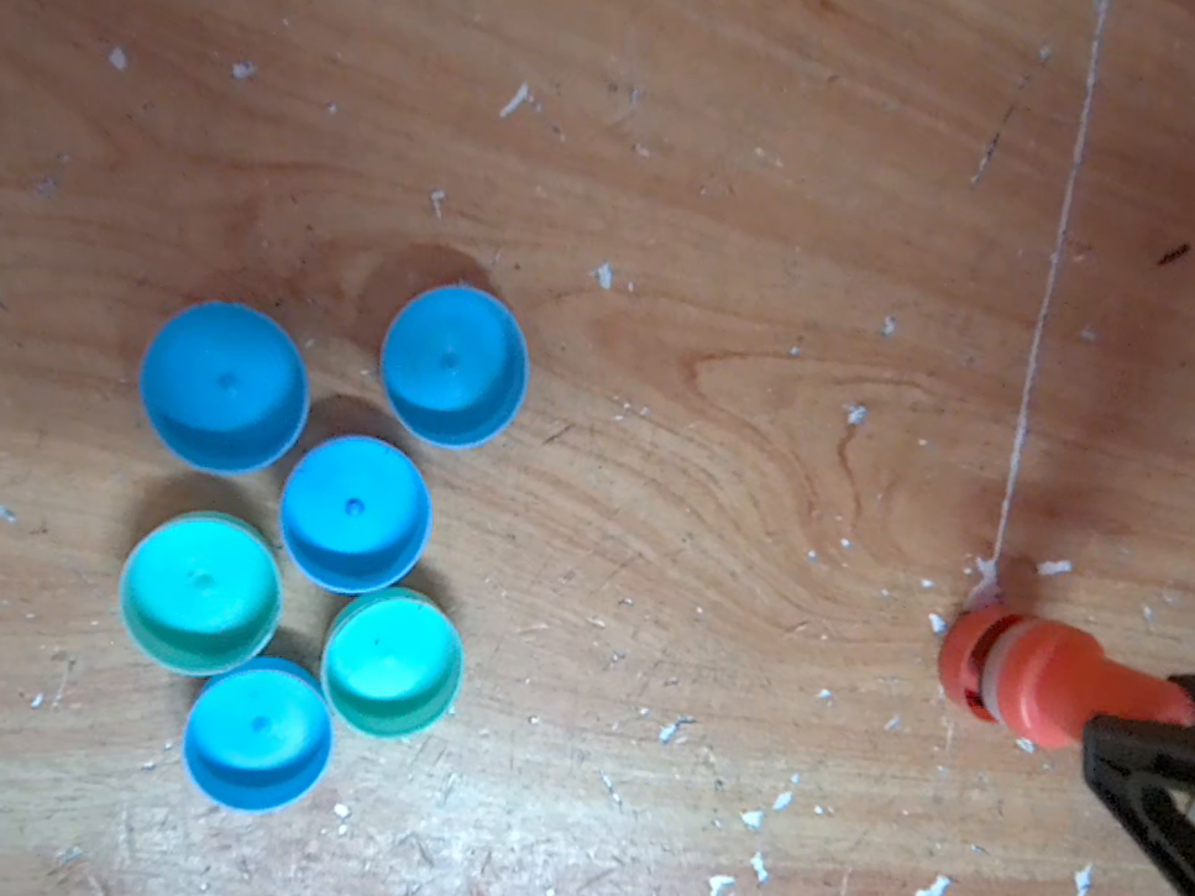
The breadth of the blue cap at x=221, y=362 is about 3 cm.
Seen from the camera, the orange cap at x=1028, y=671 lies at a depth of 19 cm.
